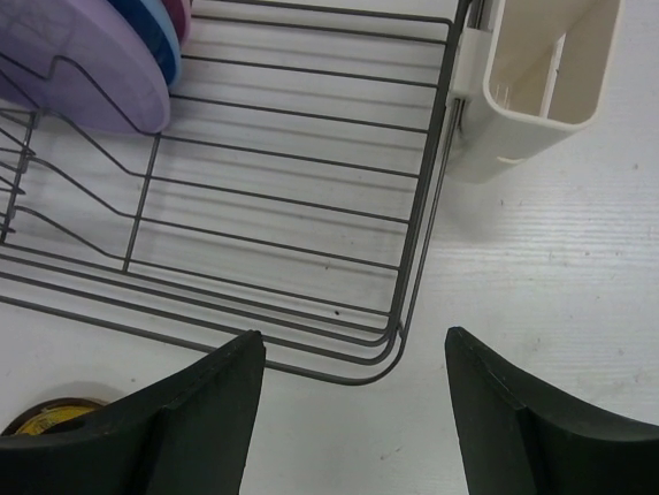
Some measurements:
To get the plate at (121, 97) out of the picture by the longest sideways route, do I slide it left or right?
right

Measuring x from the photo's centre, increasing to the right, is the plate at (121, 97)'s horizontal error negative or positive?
negative

